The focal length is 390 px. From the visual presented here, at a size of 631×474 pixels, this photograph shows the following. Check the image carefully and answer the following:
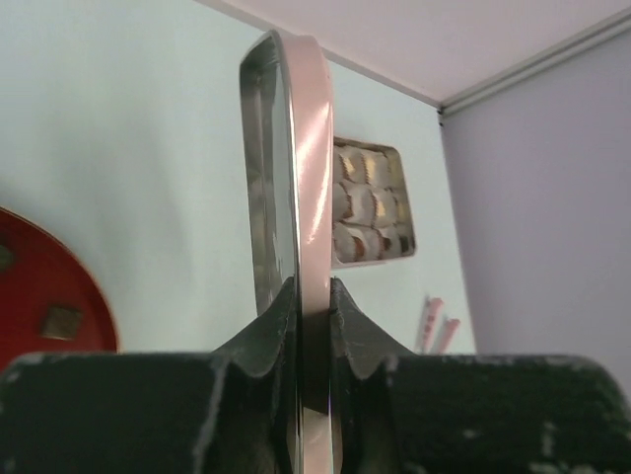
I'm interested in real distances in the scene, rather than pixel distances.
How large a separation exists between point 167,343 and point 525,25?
29.14 inches

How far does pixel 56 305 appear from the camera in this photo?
0.33 metres

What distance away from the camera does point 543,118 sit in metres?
0.76

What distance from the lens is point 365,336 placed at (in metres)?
0.09

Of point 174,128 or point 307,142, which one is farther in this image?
point 174,128

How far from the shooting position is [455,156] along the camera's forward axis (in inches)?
35.35

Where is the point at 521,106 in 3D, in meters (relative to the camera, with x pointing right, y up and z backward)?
(0.419, 0.278, -0.793)

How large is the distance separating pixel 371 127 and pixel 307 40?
60.0 cm

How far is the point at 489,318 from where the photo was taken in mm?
826

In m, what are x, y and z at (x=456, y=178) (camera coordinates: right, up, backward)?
(0.320, 0.143, -0.892)

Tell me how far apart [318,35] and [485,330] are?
0.67m

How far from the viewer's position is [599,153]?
2.262 ft

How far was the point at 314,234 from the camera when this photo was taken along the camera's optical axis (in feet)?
0.35

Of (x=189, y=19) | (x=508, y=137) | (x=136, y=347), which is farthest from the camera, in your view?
(x=508, y=137)

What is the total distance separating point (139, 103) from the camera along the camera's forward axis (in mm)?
414

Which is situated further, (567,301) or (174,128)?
(567,301)
